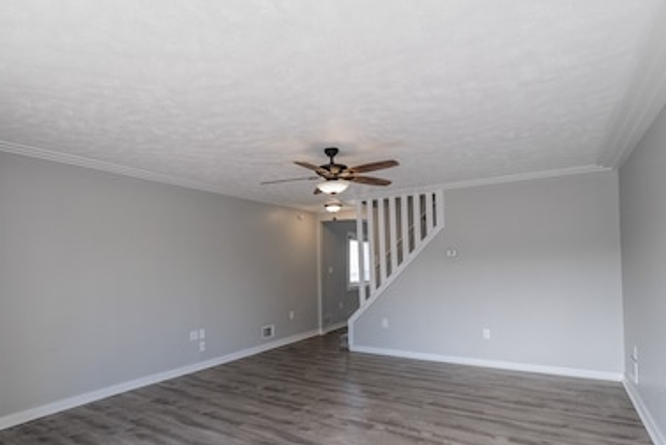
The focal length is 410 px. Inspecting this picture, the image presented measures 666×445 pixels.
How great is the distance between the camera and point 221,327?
5.47 meters

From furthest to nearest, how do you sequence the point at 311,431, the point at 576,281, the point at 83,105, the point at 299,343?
the point at 299,343
the point at 576,281
the point at 311,431
the point at 83,105

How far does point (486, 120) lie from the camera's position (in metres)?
3.23

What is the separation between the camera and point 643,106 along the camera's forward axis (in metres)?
2.94

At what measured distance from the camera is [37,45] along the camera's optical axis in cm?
193

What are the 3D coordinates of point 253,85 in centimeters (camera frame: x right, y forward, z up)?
(-48, 244, 78)

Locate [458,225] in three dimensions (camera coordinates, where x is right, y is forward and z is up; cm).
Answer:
(163, 559, -8)

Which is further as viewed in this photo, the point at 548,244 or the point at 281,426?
the point at 548,244

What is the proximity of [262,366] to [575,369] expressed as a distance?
3786 mm

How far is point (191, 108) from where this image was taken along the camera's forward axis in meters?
2.74

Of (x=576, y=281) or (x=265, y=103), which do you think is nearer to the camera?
(x=265, y=103)

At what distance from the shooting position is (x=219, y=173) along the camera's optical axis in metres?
4.58

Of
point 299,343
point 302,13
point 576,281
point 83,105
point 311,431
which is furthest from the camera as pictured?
point 299,343

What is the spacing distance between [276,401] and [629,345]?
3627 mm

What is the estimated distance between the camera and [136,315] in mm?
4363

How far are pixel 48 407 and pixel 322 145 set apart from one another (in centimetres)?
348

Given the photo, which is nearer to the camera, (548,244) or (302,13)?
(302,13)

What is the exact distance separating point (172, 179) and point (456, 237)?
12.2 feet

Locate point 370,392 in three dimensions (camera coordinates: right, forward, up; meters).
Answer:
(0.37, 4.21, -1.84)

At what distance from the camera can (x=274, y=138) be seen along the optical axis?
3.39m

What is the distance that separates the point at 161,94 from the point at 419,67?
152cm

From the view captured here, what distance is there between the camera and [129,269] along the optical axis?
4336mm

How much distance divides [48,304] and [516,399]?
4.59 meters
